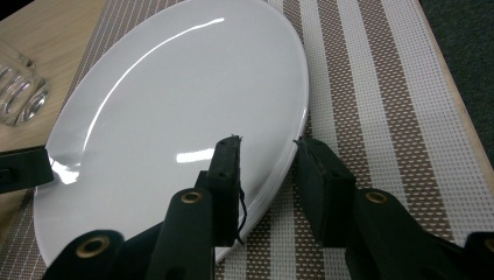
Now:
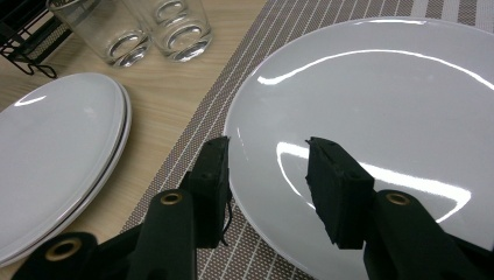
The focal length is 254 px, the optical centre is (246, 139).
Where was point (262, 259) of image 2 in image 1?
out of view
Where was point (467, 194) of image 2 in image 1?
hidden
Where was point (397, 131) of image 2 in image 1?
[182, 115]
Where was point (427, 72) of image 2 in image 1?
[201, 49]
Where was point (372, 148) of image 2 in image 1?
[163, 142]
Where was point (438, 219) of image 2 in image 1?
hidden
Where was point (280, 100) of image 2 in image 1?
[94, 128]
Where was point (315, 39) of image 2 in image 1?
[113, 55]
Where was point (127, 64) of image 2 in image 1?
out of view
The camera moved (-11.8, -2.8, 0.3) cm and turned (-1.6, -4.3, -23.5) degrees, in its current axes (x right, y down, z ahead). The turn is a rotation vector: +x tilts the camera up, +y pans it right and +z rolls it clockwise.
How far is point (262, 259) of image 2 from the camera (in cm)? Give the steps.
In image 1: out of view, so can't triangulate
Depth ≈ 15.0 cm
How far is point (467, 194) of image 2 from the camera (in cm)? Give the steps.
In image 1: hidden, so can't triangulate
Depth ≈ 13.2 cm
